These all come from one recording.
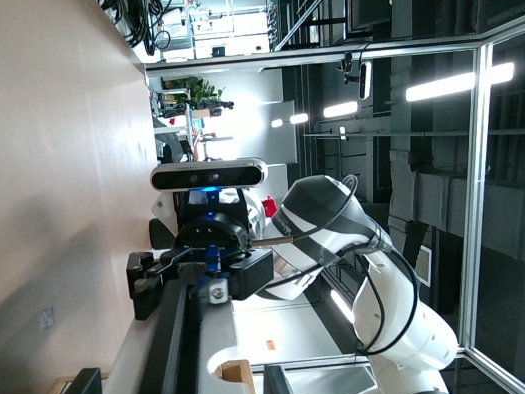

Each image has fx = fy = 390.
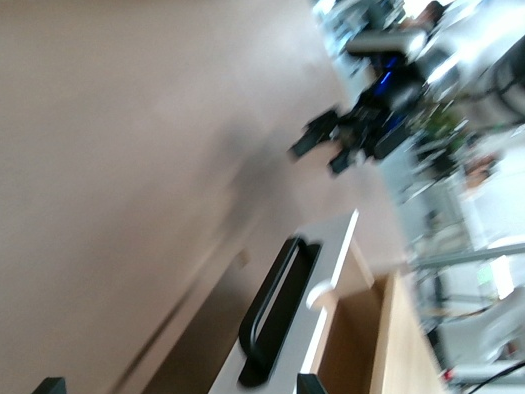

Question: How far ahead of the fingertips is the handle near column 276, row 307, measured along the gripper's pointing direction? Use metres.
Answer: Approx. 0.180m.

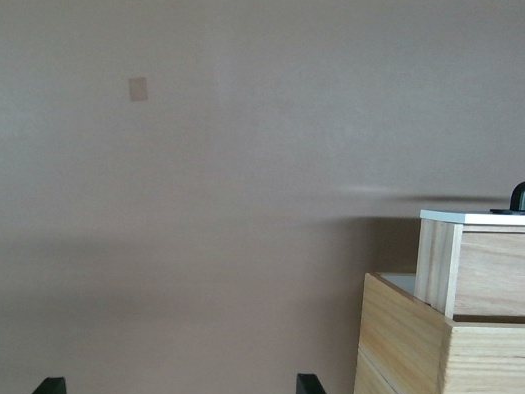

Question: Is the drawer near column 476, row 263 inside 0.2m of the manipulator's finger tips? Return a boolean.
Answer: false

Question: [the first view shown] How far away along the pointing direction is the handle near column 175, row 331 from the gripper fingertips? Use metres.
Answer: Approx. 0.054m.

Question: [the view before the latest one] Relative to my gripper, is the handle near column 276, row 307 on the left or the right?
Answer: I'd say right.

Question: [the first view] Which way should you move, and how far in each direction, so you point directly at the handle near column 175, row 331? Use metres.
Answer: 0.008m left and 0.004m up, then it's aligned.

